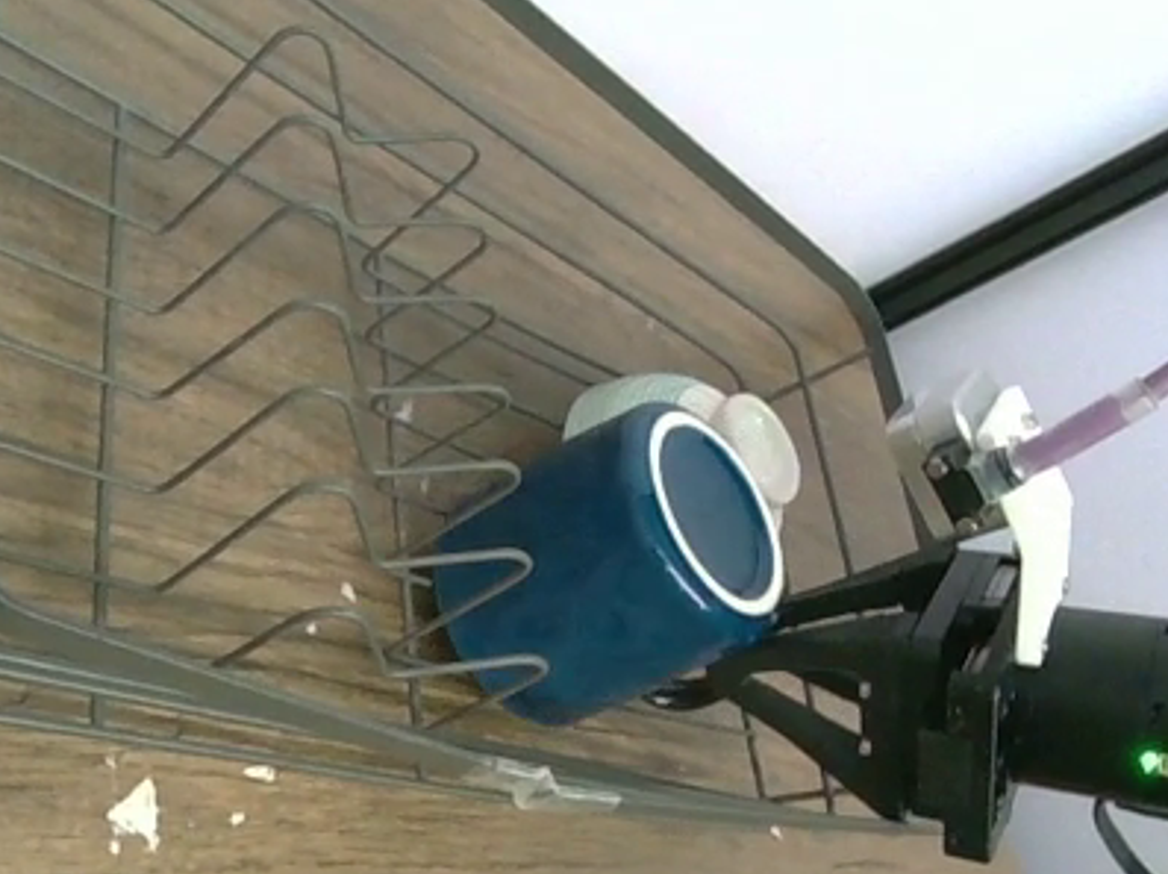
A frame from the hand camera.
1. how wide would u say the small dark blue mug at (642, 525) is
113 mm
2. For this image, determine the depth of the rack at (269, 251).
416 mm
3. Guess how far the small dark blue mug at (642, 525) is from the lens.
335 mm
